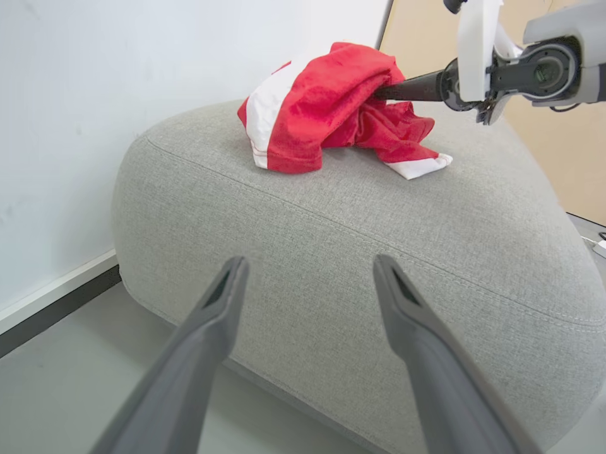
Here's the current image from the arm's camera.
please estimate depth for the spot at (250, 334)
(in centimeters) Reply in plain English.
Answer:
The camera is 32.9 centimeters from the spot at (250, 334).
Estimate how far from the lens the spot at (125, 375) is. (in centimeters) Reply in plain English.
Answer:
Depth: 43.1 centimeters.
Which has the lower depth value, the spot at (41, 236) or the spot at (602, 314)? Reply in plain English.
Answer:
That's the spot at (602, 314).
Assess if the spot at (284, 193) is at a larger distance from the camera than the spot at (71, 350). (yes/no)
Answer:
No
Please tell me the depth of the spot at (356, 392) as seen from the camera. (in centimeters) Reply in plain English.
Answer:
Approximately 29.7 centimeters.
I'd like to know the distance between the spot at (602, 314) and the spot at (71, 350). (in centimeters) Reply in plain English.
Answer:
Somewhere around 65.0 centimeters.
